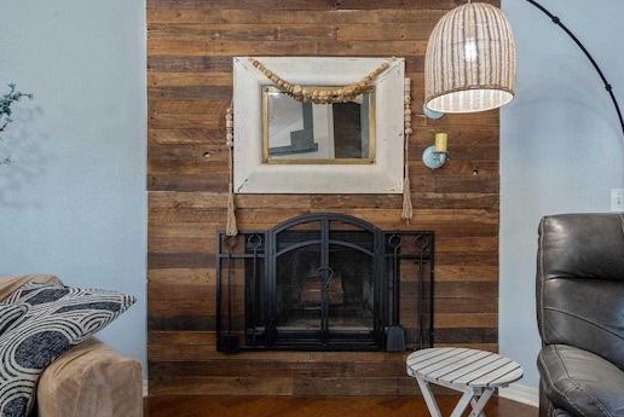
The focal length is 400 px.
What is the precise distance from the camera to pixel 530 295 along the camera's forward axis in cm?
213

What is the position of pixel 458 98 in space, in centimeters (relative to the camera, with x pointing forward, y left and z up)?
(167, -62, 46)

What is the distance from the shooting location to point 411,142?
2.24m

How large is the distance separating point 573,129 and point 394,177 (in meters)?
0.94

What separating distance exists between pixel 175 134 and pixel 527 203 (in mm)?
1981

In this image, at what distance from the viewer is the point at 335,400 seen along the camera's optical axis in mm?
2142

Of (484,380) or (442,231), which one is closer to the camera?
(484,380)

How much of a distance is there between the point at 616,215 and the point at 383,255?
1.10 m

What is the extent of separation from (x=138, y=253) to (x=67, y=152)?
0.63m

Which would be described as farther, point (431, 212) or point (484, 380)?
point (431, 212)

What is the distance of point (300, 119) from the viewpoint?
2.26 m

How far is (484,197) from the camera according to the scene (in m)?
2.22

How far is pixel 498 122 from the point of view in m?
2.23

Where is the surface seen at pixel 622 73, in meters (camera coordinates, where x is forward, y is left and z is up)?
(1.88, -1.48, 0.65)

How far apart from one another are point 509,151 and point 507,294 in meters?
0.80

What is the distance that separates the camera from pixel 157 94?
2.26 meters

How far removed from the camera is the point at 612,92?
1825 mm

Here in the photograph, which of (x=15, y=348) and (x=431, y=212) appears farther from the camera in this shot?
(x=431, y=212)

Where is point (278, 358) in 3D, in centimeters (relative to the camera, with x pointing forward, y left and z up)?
(222, 18, -84)

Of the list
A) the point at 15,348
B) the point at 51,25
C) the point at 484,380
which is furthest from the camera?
the point at 51,25

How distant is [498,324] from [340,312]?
90cm

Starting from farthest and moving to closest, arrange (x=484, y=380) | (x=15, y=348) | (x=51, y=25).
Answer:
(x=51, y=25)
(x=484, y=380)
(x=15, y=348)

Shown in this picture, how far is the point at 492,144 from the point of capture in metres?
2.23
